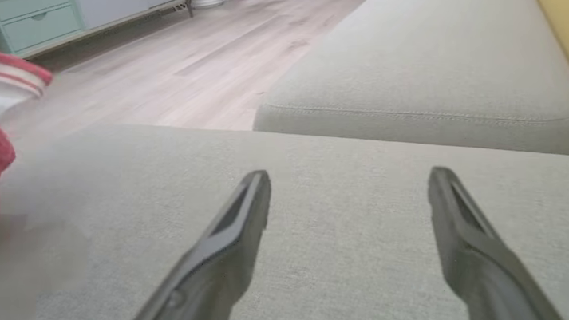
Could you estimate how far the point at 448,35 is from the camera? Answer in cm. 78.1
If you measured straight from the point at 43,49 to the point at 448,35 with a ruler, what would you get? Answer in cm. 218.0
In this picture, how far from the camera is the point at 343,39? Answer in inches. 34.2
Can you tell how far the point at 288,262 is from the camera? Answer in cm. 30.3
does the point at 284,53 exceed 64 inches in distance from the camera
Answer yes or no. Yes.
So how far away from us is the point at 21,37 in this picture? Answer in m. 2.130
